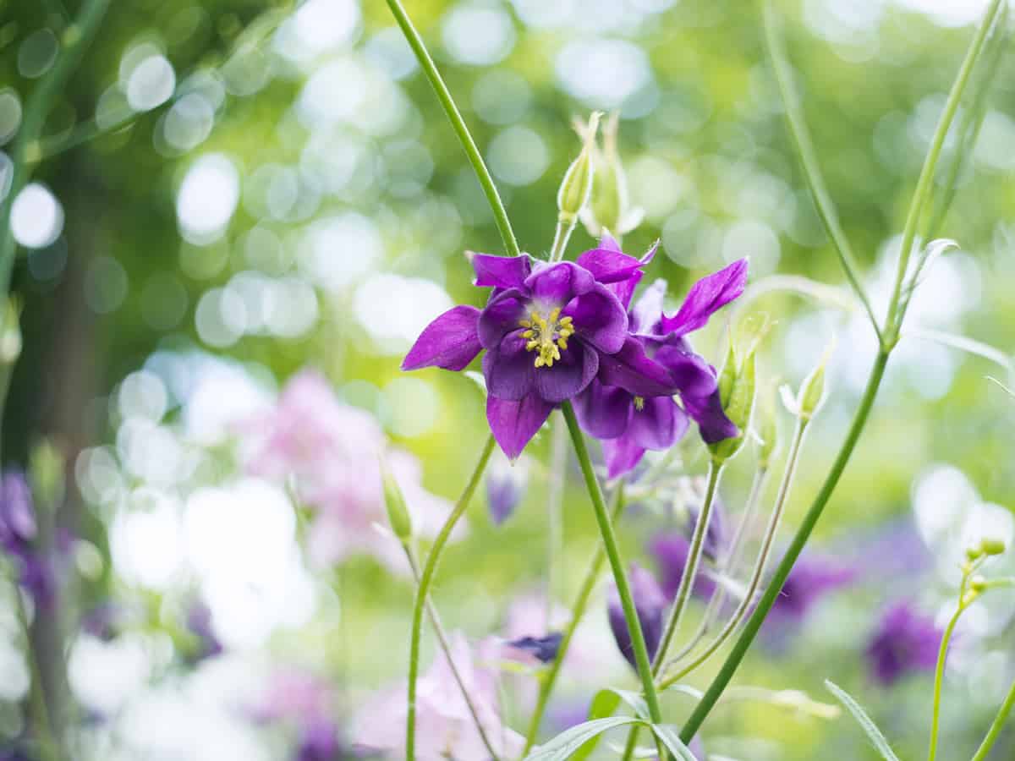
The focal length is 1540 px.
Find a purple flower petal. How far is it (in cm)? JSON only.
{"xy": [707, 298], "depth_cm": 30.3}
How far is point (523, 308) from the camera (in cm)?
30.8
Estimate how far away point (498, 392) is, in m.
0.30
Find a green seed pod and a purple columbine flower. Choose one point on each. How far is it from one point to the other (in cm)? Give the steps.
Green seed pod: at (578, 177), depth ≈ 30.7 cm
Purple columbine flower: at (544, 336), depth ≈ 30.4 cm
Offset across the image ≈ 3.3 cm
Depth offset = 30.7 − 30.4 = 0.3 cm
Total distance = √(offset across the image² + depth offset²) = √(3.3² + 0.3²) = 3.3 cm
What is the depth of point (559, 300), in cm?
30.2
